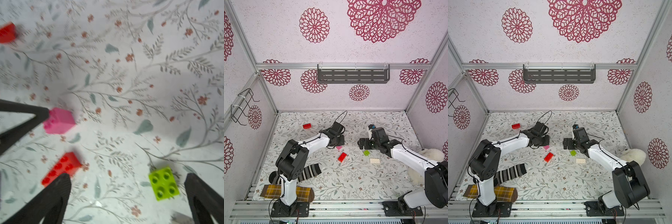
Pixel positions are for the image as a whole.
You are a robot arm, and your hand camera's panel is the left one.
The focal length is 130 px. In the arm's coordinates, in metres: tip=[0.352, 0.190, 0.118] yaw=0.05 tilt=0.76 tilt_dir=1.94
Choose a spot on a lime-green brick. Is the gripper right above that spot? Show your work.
Lime-green brick: at (163, 183)
Going straight down, the gripper lands at: (148, 162)
Error right in the image ≈ 0.023 m
Error up in the image ≈ -0.021 m
Image right, in the arm's axes = (cos(yaw), sin(yaw)) = (cos(0.05), sin(0.05)) = (0.999, 0.050)
Image up, in the arm's axes = (-sin(yaw), cos(yaw)) = (-0.050, 0.999)
Move = error right * image right + error up * image up = 0.023 * (0.999, 0.050) + (-0.021) * (-0.050, 0.999) = (0.024, -0.020) m
Goal = tip + move = (0.352, 0.190) + (0.024, -0.020) = (0.376, 0.170) m
Length of the move = sqrt(0.024^2 + (-0.020)^2) = 0.031 m
Lined up (within 0.02 m)? 0.031 >= 0.02, so no
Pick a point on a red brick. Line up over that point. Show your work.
Red brick: at (61, 168)
Going straight down, the gripper lands at: (148, 162)
Error right in the image ≈ -0.145 m
Error up in the image ≈ -0.014 m
Image right, in the arm's axes = (cos(yaw), sin(yaw)) = (cos(0.05), sin(0.05)) = (0.999, 0.050)
Image up, in the arm's axes = (-sin(yaw), cos(yaw)) = (-0.050, 0.999)
Move = error right * image right + error up * image up = -0.145 * (0.999, 0.050) + (-0.014) * (-0.050, 0.999) = (-0.144, -0.021) m
Goal = tip + move = (0.352, 0.190) + (-0.144, -0.021) = (0.208, 0.169) m
Length of the move = sqrt((-0.144)^2 + (-0.021)^2) = 0.146 m
Lined up to begin with (within 0.02 m)? 0.146 >= 0.02, so no
